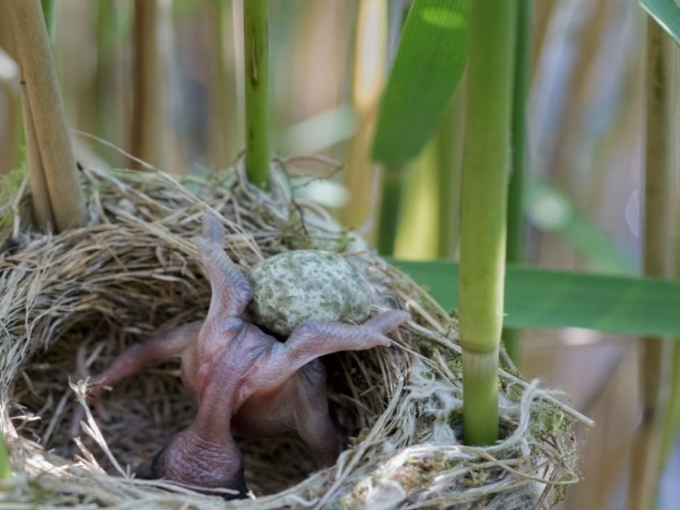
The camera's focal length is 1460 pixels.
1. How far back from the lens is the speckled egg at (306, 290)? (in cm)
22.1cm
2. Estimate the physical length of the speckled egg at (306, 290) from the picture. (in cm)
1.8cm
